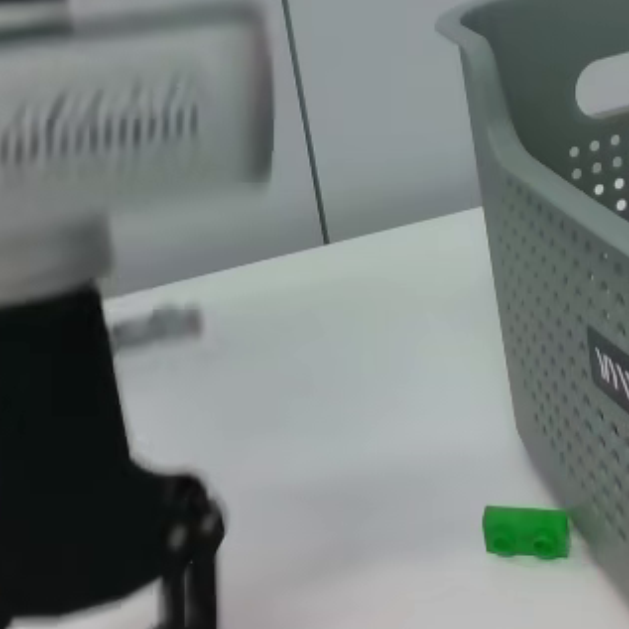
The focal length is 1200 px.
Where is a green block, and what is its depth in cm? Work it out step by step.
Pixel: (538, 532)
Edges: (482, 530), (567, 535)
Size in the image = √((567 - 482)² + (535 - 530)²) = 85 px
Physical size ≈ 3.1 cm
Depth = focal length × physical size / size in the image = 1200 × 3.1 / 85 = 43.8 cm
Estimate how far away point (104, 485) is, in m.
0.343
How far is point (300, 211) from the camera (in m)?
0.791
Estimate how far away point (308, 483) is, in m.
0.528
